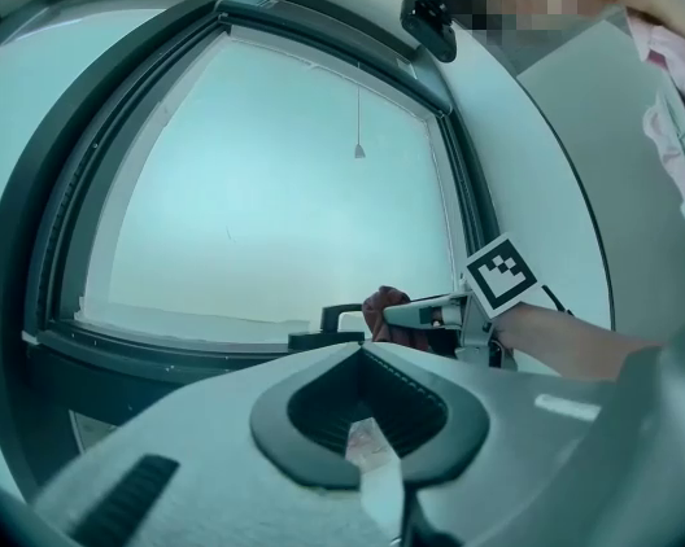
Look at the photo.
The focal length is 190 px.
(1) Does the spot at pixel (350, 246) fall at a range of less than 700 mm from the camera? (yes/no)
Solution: Yes.
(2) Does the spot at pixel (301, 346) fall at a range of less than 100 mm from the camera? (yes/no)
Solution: No.
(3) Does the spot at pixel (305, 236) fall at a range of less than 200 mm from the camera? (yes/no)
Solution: No.
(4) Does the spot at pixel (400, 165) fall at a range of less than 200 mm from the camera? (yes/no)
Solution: No.
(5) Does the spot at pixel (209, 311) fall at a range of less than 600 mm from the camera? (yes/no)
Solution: Yes.
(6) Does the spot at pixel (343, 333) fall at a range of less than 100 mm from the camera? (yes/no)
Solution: No.
